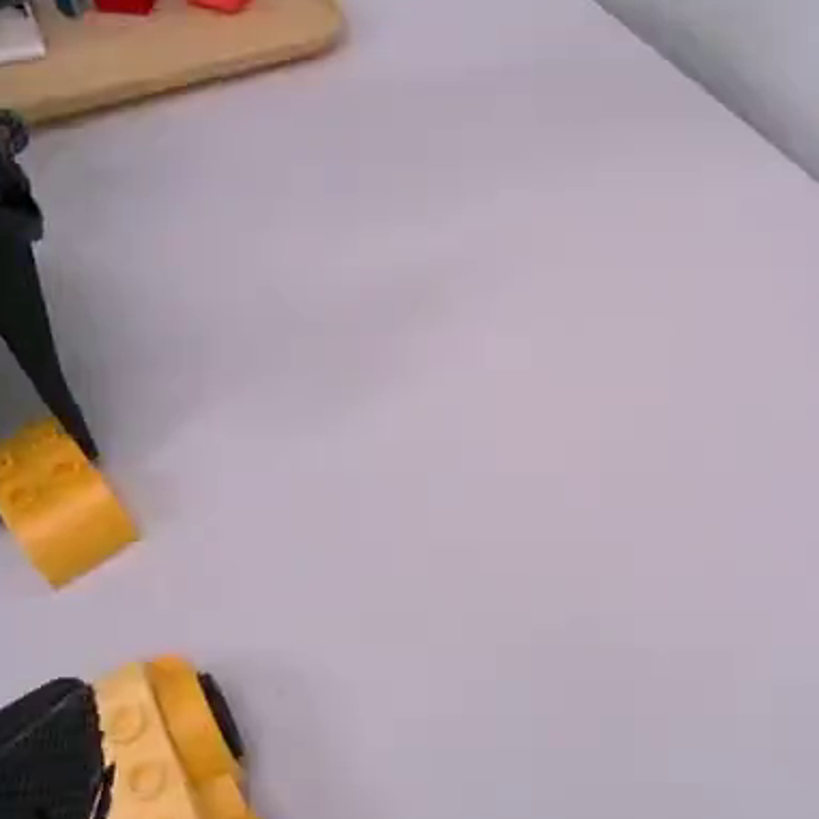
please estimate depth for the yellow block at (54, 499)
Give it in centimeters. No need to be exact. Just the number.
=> 28
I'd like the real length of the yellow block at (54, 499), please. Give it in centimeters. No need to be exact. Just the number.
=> 5
